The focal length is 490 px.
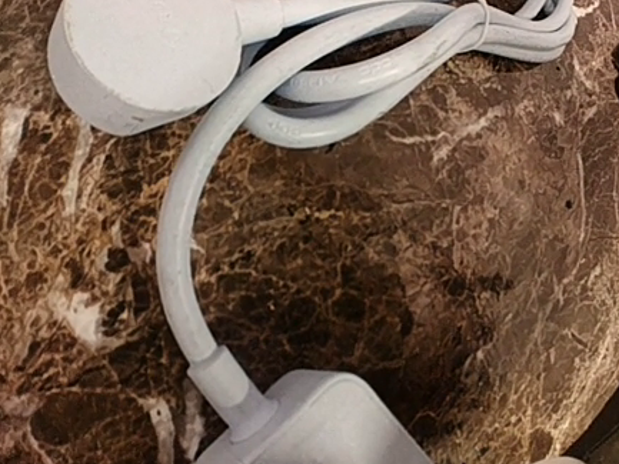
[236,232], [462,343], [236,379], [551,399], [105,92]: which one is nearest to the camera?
[105,92]

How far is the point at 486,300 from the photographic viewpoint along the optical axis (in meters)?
0.158

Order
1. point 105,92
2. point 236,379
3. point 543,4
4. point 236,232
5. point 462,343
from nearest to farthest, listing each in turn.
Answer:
point 105,92 < point 236,379 < point 236,232 < point 462,343 < point 543,4

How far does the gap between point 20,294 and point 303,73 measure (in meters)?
0.079

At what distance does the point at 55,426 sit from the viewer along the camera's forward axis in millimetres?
94

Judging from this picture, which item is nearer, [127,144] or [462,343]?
[127,144]

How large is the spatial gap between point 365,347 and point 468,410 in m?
0.049

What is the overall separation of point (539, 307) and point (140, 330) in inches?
5.64

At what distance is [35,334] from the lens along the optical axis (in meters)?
0.095

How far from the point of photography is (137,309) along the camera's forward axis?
107 millimetres

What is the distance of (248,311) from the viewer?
4.69 inches

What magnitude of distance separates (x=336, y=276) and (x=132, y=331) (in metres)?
0.056

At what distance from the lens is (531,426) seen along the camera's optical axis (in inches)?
6.47

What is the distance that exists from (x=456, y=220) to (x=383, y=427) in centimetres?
7.9

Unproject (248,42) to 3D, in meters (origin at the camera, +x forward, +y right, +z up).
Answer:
(0.099, -0.014, 0.040)

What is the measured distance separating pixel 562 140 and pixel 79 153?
18.7 cm

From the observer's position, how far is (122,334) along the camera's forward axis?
10.4 centimetres

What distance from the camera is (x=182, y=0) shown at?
0.084 m

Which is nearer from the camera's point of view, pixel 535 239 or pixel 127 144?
pixel 127 144

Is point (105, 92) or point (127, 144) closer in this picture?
point (105, 92)

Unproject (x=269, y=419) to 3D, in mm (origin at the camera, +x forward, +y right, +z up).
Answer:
(97, -9, -39)

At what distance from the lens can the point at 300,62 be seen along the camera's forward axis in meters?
0.100

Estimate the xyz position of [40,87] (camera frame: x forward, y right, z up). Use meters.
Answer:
(0.101, -0.064, 0.034)
